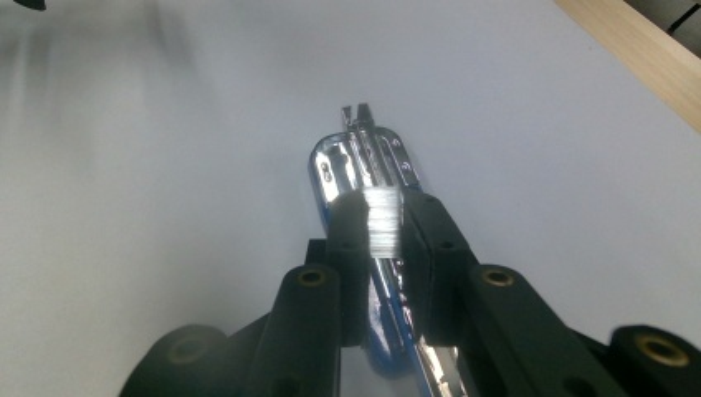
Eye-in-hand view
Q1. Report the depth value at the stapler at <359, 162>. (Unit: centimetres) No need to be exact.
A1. 19

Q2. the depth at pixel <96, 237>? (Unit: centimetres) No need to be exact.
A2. 19

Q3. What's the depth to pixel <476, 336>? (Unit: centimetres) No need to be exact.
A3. 6

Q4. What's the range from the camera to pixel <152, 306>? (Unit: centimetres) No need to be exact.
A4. 17

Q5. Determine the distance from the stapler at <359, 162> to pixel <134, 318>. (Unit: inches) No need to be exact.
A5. 5

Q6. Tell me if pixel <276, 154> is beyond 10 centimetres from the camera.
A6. Yes

